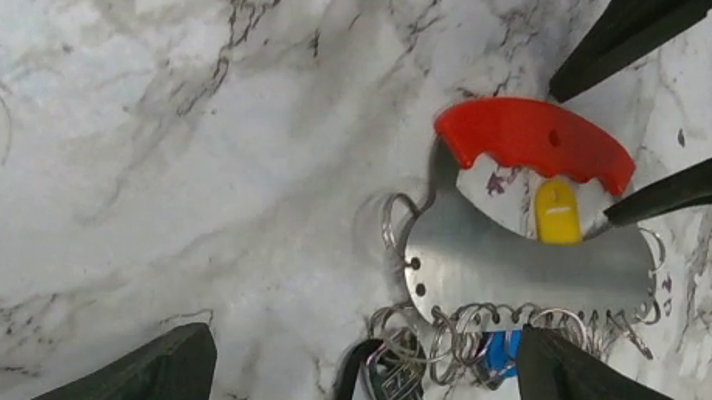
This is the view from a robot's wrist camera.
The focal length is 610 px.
Operator: Turn the image a quarter turn anticlockwise: which of the silver key @ x=397, y=389 or the red grip is then nearer the left-hand edge?
(A) the silver key (B) the red grip
Robot: (B) the red grip
Operator: In a frame centered on the silver key @ x=397, y=389 with image x pointing right, is the x coordinate of the red grip negative or positive?
(A) negative (B) positive
Robot: (B) positive
Operator: After a horizontal flip of the picture, would the red grip sit further to the left or right than the silver key @ x=397, y=389?
(A) right (B) left
Robot: (B) left
